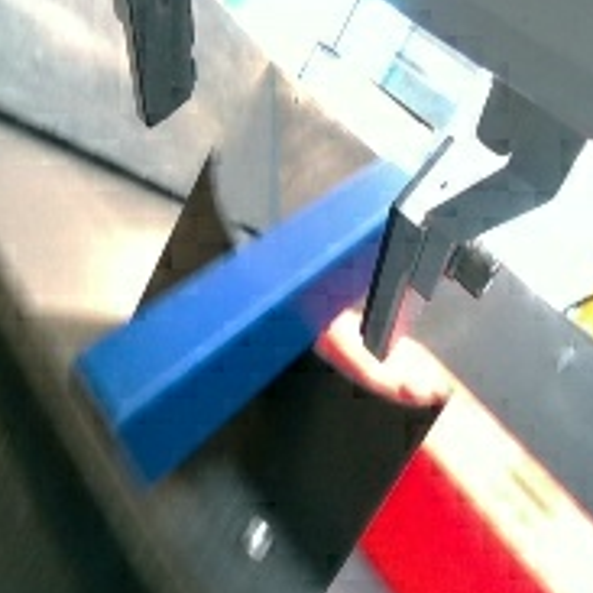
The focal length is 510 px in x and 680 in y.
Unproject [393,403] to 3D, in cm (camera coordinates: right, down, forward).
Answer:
(3.3, 2.7, 17.7)

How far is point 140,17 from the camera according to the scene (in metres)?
0.15

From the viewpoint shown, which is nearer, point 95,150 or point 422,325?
point 95,150

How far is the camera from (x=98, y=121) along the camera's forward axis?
37.7 centimetres

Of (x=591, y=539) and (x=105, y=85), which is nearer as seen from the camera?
(x=591, y=539)

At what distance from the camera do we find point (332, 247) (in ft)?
0.56

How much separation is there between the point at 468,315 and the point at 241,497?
1.492ft

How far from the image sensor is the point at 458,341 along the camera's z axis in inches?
22.97

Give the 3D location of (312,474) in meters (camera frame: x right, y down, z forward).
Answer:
(0.006, 0.049, 0.186)

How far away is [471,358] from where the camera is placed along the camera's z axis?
0.58 metres

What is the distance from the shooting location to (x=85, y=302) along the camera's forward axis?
223mm

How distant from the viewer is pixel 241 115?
0.60 meters

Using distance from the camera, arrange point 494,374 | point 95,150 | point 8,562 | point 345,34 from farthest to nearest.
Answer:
1. point 345,34
2. point 494,374
3. point 95,150
4. point 8,562

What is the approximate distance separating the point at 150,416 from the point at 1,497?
45 millimetres

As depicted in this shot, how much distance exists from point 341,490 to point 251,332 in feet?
0.21

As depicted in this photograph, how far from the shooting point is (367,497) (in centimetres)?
17.8

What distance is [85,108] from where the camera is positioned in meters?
0.37

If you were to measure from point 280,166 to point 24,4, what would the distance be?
392 millimetres

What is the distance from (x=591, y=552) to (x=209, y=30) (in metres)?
0.49

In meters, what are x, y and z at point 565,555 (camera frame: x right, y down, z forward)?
(0.127, 0.093, 0.255)

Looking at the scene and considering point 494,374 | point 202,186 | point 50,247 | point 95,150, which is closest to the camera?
point 202,186

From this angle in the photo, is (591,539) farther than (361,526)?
Yes

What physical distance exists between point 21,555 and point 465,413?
298 mm
